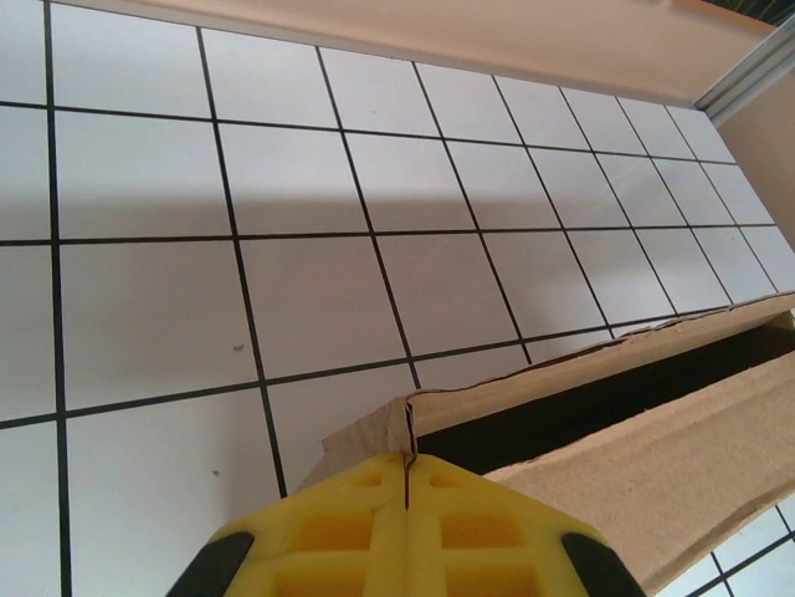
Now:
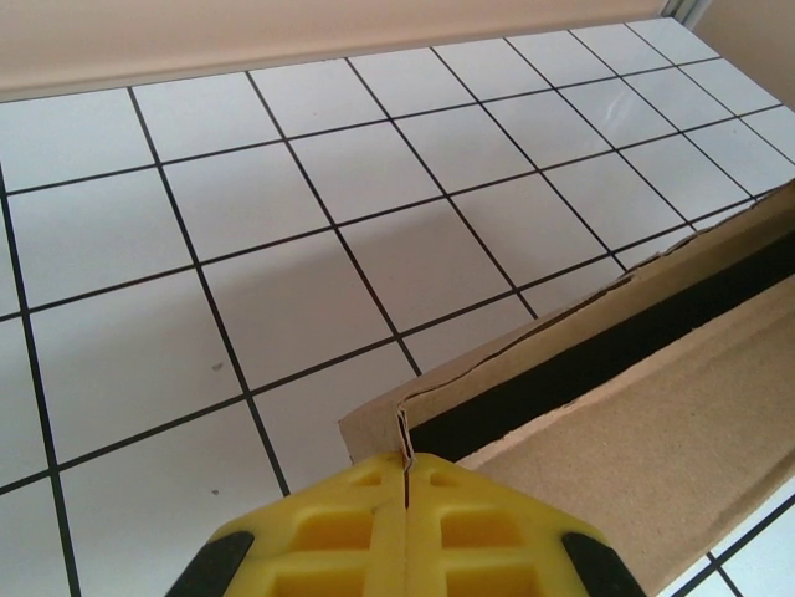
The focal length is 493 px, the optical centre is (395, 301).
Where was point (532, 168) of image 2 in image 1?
[558, 225]
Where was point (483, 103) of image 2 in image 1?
[528, 148]
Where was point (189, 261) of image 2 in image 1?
[228, 232]
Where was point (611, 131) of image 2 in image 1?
[632, 208]
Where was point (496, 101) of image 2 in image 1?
[539, 149]
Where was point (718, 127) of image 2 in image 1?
[720, 231]
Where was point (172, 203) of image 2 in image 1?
[221, 166]
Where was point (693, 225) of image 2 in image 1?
[681, 317]
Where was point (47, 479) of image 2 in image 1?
[53, 424]
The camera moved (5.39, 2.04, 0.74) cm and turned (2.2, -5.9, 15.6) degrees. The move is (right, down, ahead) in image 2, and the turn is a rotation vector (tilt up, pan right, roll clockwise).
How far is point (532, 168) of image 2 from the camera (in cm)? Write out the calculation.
Match in image 1: (558, 225)
Lens distortion: small
Without the rotation = (558, 225) rotated by (-2.2, 5.9, -15.6) degrees = (589, 192)
Shift in x = 589 − 532 = 57 px
Pixels from centre = 589 − 395 = 194 px
Depth = (focal length × move right − pixels from centre × move ahead) ÷ shift = (493 × 5.39 − 194 × 0.74) ÷ 57 = (2657.27 − 143.56) ÷ 57 = 2513.71 ÷ 57 = 44.1 cm
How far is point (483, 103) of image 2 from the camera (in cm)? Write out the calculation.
Match in image 1: (528, 148)
Lens distortion: small
Without the rotation = (528, 148) rotated by (-2.2, 5.9, -15.6) degrees = (536, 127)
Shift in x = 536 − 483 = 53 px
Pixels from centre = 536 − 395 = 141 px
Depth = (focal length × move right − pixels from centre × move ahead) ÷ shift = (493 × 5.39 − 141 × 0.74) ÷ 53 = (2657.27 − 104.34) ÷ 53 = 2552.93 ÷ 53 = 48.2 cm
